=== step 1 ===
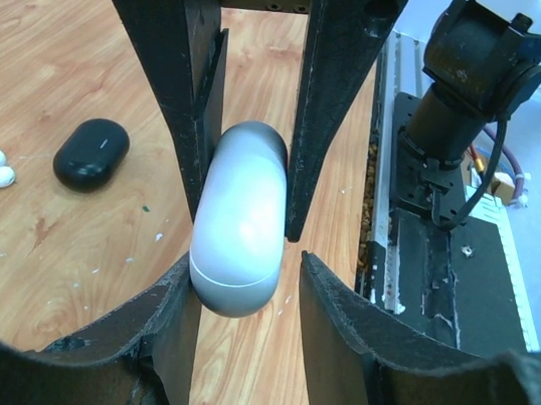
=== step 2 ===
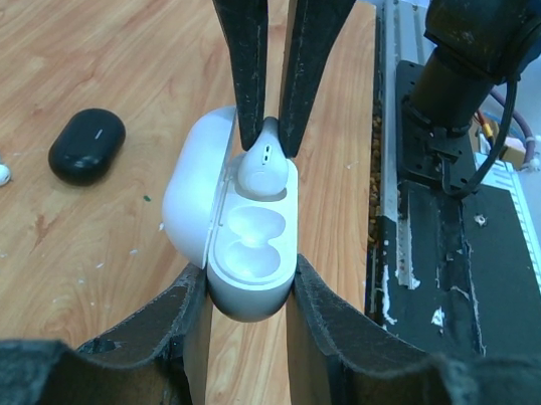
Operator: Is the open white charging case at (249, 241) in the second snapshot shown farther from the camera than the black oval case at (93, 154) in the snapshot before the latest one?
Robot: no
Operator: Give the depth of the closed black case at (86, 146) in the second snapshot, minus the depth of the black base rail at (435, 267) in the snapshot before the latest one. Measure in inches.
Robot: -2.2in
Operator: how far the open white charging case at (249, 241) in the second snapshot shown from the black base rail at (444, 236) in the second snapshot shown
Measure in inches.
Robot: 9.9in
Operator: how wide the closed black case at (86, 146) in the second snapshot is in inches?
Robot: 1.5in
